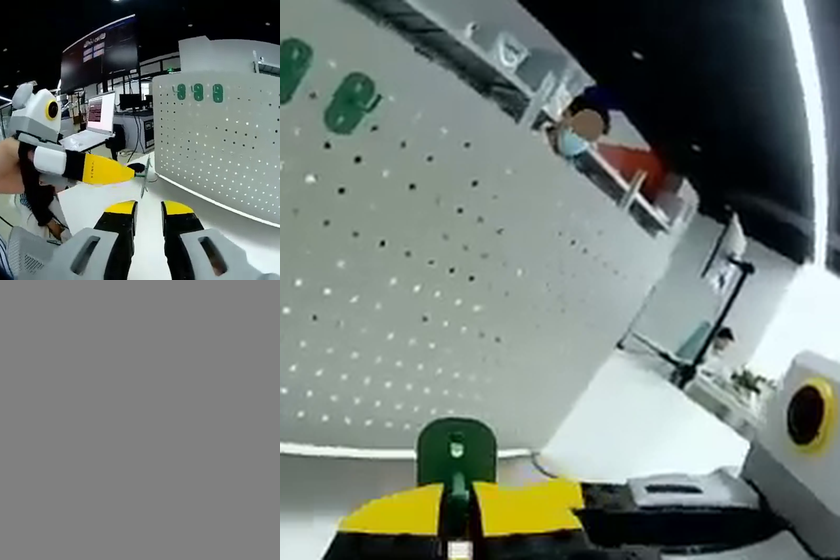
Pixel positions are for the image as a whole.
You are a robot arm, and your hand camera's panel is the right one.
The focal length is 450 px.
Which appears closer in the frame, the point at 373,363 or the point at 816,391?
the point at 816,391

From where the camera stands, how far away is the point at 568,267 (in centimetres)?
49.9

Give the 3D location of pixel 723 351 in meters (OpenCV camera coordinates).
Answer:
(2.065, 0.857, 5.220)

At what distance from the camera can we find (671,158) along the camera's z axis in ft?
15.740

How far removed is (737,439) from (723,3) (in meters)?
2.347

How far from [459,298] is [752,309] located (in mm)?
5521

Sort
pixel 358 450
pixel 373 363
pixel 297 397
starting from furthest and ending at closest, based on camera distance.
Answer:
pixel 358 450, pixel 373 363, pixel 297 397

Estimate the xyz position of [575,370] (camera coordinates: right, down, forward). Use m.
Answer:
(0.023, 0.125, 0.614)

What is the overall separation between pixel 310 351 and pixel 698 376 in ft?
11.090

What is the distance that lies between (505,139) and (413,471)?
1.197ft

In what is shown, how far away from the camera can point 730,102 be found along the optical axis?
10.489 ft

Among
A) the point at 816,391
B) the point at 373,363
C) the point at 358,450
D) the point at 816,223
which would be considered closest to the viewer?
the point at 816,391

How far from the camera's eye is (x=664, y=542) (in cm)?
15.7

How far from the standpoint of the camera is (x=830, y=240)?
14.202ft

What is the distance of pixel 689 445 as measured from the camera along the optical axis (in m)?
1.237

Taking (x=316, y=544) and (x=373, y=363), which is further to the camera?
(x=373, y=363)

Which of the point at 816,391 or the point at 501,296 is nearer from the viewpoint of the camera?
the point at 816,391

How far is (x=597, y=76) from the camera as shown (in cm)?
373.5

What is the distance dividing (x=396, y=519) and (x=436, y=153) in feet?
0.953

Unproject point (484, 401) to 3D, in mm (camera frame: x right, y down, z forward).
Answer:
(-86, 145, 510)

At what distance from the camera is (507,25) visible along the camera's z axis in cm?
300.9

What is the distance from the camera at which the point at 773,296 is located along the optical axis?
17.116 ft

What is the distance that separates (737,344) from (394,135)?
554.6cm
